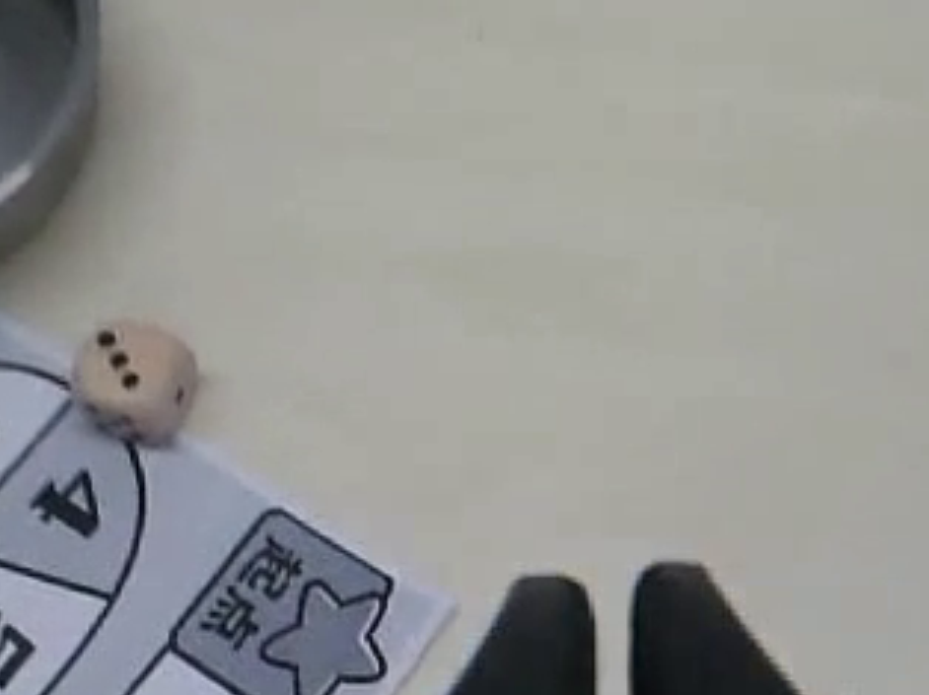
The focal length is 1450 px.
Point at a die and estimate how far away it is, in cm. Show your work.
Position in the image: (131, 374)
Edges: (77, 351), (188, 407)
Size in the image = sqrt((188 - 77)^2 + (407 - 351)^2) = 124 px
Physical size ≈ 3.8 cm
Depth = focal length * physical size / size in the image = 1450 * 3.8 / 124 = 44.4 cm
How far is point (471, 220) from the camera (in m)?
0.509
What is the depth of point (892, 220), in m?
0.513
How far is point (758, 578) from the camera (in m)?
0.451
